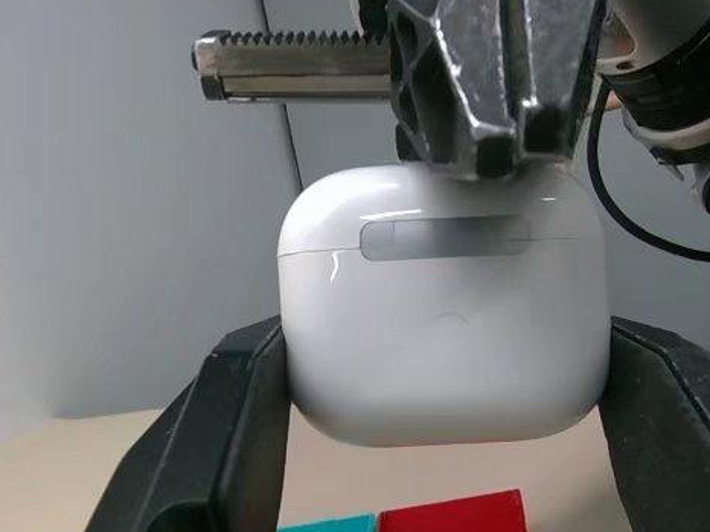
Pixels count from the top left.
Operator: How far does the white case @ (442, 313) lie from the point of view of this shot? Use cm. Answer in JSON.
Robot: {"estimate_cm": 8.5}
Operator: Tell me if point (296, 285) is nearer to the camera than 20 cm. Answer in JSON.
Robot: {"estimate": true}
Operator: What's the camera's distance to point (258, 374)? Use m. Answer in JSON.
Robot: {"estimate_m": 0.078}
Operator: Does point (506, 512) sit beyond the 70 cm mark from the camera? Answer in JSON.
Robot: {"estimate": false}
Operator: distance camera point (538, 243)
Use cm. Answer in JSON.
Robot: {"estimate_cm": 8.4}
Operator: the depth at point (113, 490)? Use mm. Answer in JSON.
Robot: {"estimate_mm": 62}
